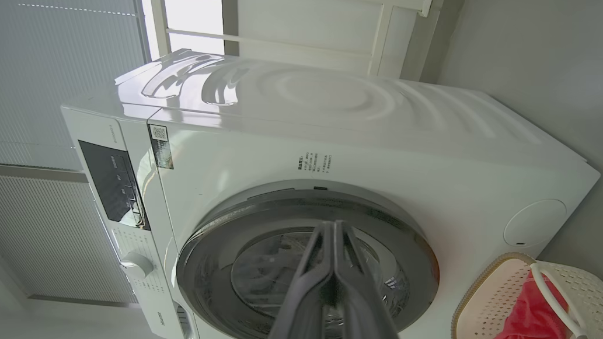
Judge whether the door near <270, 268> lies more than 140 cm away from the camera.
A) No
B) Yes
A) No
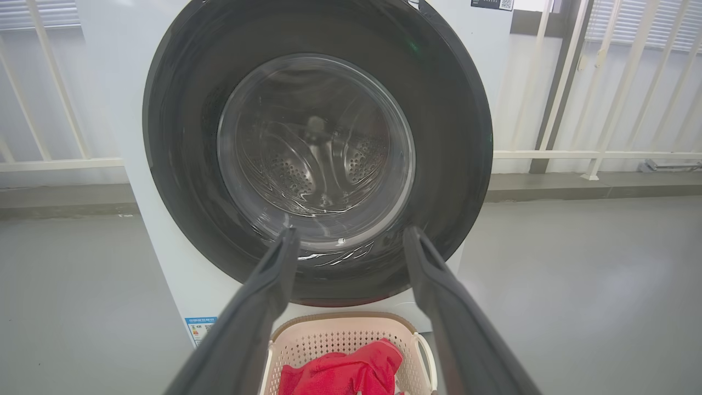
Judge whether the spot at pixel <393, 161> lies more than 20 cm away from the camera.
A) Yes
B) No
A) Yes
